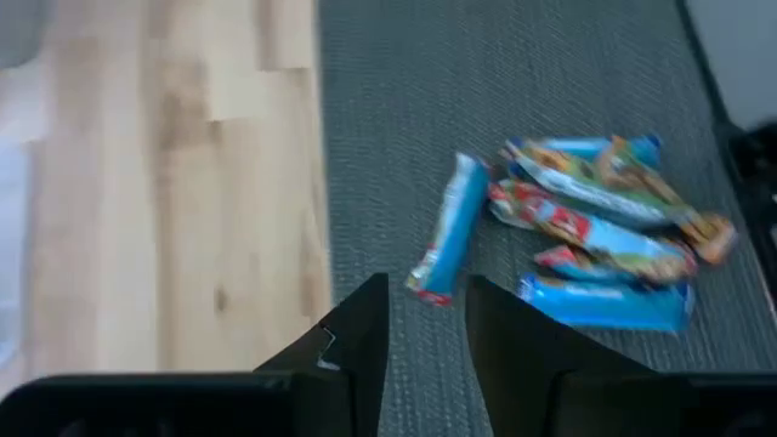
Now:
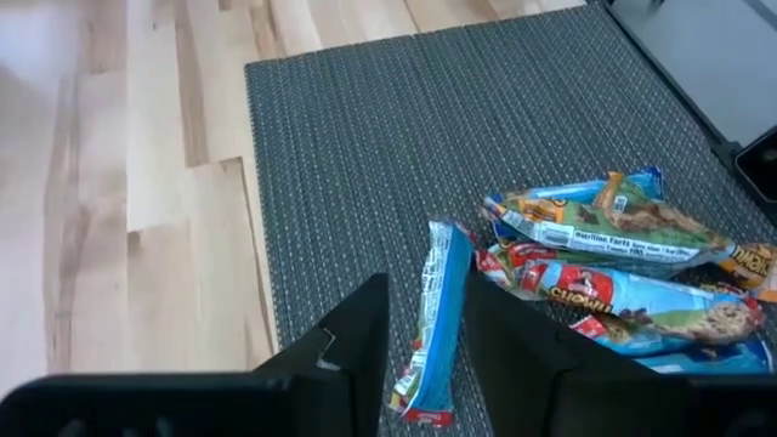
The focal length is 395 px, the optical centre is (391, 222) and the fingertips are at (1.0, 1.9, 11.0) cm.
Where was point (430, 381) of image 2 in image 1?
[440, 272]
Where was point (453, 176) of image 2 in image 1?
[483, 114]
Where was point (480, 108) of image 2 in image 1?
[518, 54]
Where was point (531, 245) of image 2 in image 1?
[534, 185]
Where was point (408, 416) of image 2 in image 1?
[419, 294]
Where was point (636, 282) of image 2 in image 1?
[608, 227]
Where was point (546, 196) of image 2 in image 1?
[557, 148]
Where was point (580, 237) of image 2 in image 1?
[575, 186]
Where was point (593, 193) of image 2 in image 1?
[595, 152]
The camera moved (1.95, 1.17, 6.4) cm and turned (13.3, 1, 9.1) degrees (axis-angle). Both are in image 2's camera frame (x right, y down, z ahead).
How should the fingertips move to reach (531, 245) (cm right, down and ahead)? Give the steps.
In image 1: (534, 185)
Lens distortion: small, but there's too little parallax to triangulate reliably
Depth by eye ≈ 24.5 cm
Right of the camera = (x − centre x) × depth ÷ focal length = (531 − 391) × 24.5 ÷ 395 = 8.7 cm
Down from the camera = (y − centre y) × depth ÷ focal length = (245 − 222) × 24.5 ÷ 395 = 1.4 cm
From the fingertips = (right, down, depth) − fingertips = (8.7, 1.4, 24.5) − (1.0, 1.9, 11.0) = (7.7, -0.5, 13.5) cm
Would the fingertips close on that exact spot? no
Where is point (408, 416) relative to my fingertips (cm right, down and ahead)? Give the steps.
In image 1: (419, 294)
Lens distortion: small, but there's too little parallax to triangulate reliably
Depth by eye ≈ 20.7 cm
Right of the camera = (x − centre x) × depth ÷ focal length = (408 − 391) × 20.7 ÷ 395 = 0.9 cm
Down from the camera = (y − centre y) × depth ÷ focal length = (416 − 222) × 20.7 ÷ 395 = 10.2 cm
From the fingertips = (right, down, depth) − fingertips = (0.9, 10.2, 20.7) − (1.0, 1.9, 11.0) = (-0.1, 8.3, 9.7) cm
Would the fingertips close on that exact spot? no
